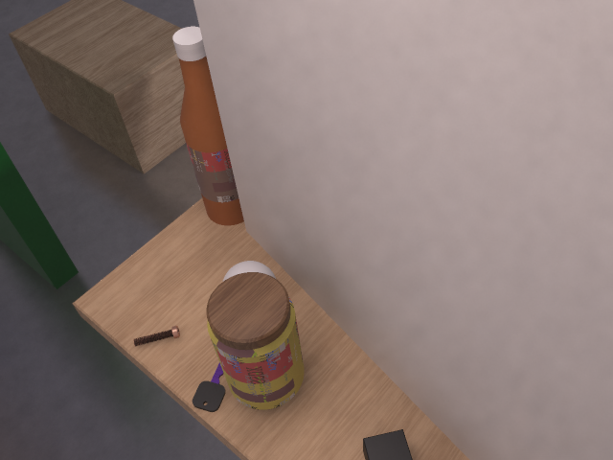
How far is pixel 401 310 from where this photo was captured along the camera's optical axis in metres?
0.477

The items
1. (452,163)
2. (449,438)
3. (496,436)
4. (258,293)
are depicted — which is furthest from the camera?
(449,438)

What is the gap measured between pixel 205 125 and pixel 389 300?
0.845 ft

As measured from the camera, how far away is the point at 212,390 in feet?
1.902

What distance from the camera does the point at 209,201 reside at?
2.271 ft

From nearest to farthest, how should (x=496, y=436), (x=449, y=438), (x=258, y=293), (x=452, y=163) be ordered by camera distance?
(x=452, y=163), (x=496, y=436), (x=258, y=293), (x=449, y=438)

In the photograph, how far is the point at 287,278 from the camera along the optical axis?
0.661 m

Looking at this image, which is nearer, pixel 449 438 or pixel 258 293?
pixel 258 293

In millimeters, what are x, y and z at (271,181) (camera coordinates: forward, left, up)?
(560, 32, 44)

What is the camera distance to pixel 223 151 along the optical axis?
63.1 cm

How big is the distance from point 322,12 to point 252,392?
12.86 inches

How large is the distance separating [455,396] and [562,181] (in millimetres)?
258

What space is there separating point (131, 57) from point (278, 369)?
66.78 inches

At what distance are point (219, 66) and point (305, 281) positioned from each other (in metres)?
0.233

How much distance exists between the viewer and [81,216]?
2004 millimetres

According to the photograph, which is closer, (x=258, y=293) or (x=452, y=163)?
(x=452, y=163)

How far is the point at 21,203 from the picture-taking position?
5.176 feet

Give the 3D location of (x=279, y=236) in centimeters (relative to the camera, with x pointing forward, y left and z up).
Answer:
(62.3, 2.8, -0.6)

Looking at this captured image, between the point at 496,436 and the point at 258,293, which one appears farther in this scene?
the point at 258,293

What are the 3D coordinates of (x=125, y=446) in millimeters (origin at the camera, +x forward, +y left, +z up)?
(1497, 439, -525)

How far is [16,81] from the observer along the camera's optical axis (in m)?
2.518

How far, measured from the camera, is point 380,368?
585 millimetres

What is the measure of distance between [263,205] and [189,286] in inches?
5.14
